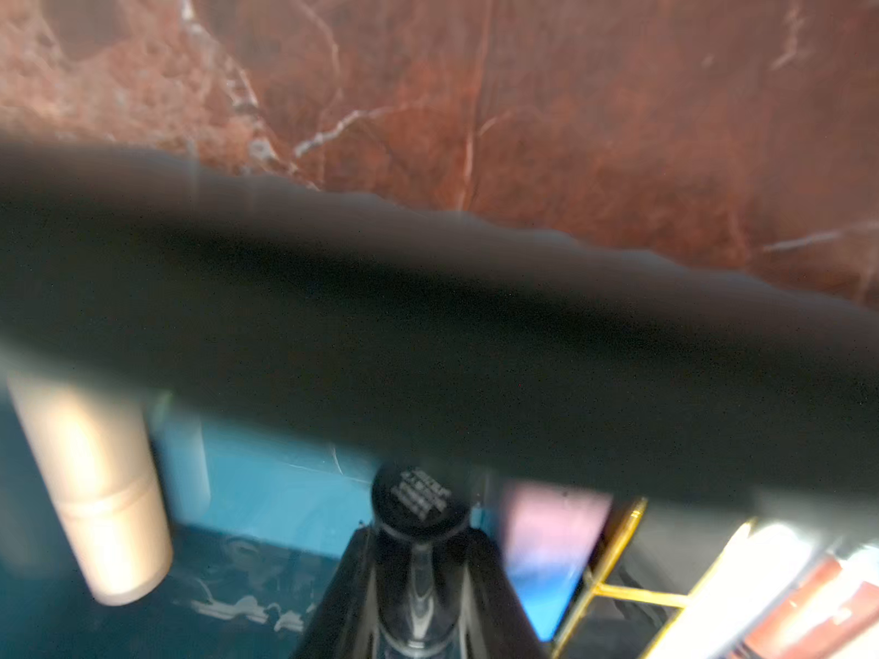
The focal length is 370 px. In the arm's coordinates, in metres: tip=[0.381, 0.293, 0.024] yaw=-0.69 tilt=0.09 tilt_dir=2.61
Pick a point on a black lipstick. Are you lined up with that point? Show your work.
Black lipstick: pixel (418, 496)
Spot straight below the gripper: (420, 541)
Gap right in the image ≈ 0.001 m
Gap up in the image ≈ 0.025 m
Image right, in the arm's axes = (cos(yaw), sin(yaw)) = (cos(-0.69), sin(-0.69)) = (0.771, -0.637)
Image up, in the arm's axes = (-sin(yaw), cos(yaw)) = (0.637, 0.771)
Move = gap right * image right + gap up * image up = 0.001 * (0.771, -0.637) + 0.025 * (0.637, 0.771) = (0.017, 0.019) m
Goal = tip + move = (0.381, 0.293) + (0.017, 0.019) = (0.398, 0.312) m
Length of the move = sqrt(0.017^2 + 0.019^2) = 0.025 m
Lined up (within 0.02 m)? 0.025 >= 0.02, so no
